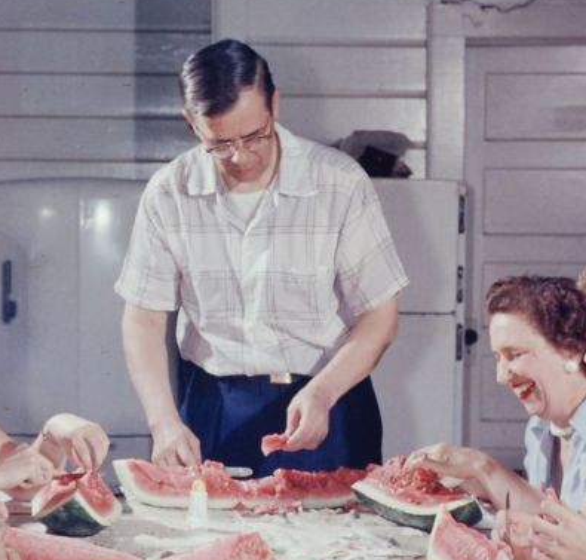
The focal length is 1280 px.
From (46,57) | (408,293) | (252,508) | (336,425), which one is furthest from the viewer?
(46,57)

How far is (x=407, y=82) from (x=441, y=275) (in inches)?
48.5

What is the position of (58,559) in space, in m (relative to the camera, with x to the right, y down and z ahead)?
(-0.48, 0.57, 2.57)

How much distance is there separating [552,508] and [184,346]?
2.29 m

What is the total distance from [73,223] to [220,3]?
144 centimetres

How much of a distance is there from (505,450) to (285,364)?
311 cm

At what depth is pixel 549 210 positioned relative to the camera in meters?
7.18

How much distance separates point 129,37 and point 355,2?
1.67 meters

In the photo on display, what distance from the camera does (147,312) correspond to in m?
4.48

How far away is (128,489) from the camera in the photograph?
11.8 feet

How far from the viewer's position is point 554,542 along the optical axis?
95.3 inches

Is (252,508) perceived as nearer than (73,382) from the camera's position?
Yes

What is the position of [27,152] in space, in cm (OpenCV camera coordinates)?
(-165, -79, 793)

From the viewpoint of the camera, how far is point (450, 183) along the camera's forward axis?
249 inches

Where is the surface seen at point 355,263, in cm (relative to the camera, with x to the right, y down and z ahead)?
(21, -6, 442)

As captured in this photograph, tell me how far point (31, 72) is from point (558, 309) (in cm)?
516

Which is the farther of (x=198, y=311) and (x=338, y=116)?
(x=338, y=116)

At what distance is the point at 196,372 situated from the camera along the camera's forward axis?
14.7 ft

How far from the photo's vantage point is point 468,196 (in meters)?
7.07

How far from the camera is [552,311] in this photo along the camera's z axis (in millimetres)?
3510

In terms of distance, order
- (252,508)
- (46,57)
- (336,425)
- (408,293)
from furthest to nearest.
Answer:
(46,57)
(408,293)
(336,425)
(252,508)

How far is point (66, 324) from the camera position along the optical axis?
7.10 metres
